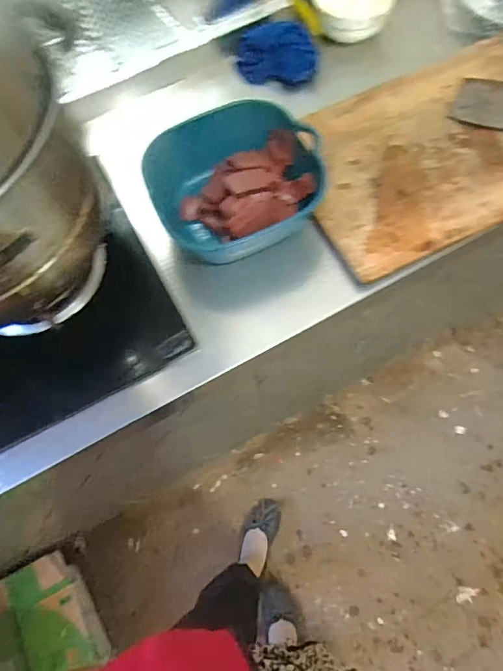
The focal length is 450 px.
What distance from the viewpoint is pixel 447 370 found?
4.569 ft

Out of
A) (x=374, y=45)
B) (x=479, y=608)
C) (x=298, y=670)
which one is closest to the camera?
(x=298, y=670)

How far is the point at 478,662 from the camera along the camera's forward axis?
1101 mm

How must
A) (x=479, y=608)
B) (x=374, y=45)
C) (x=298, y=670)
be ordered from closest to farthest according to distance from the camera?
(x=298, y=670) → (x=374, y=45) → (x=479, y=608)

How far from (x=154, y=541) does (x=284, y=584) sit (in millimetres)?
375

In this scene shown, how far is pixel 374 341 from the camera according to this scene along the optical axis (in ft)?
4.441

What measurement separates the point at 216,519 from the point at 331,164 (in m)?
1.011

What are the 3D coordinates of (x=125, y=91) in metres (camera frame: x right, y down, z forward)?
(-0.251, -0.487, 0.898)

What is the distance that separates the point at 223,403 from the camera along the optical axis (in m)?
1.341

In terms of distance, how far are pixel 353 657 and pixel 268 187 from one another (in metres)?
1.140

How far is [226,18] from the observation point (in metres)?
0.850

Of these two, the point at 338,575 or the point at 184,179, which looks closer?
the point at 184,179

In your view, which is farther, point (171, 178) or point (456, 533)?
point (456, 533)

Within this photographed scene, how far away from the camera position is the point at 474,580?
1.164m

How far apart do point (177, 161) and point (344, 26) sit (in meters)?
0.477

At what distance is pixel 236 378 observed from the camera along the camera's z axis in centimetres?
134.7

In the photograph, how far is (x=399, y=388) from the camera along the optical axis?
1350 millimetres

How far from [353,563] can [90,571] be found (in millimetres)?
708

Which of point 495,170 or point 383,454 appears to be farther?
point 383,454

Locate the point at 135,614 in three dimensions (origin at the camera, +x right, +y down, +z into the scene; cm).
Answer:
(-31.2, 75.2, 121.3)

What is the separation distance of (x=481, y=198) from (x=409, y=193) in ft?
0.338

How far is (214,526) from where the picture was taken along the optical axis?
1.293 m

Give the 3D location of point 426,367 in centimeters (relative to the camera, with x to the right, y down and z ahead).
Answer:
(54.5, 10.0, 140.0)
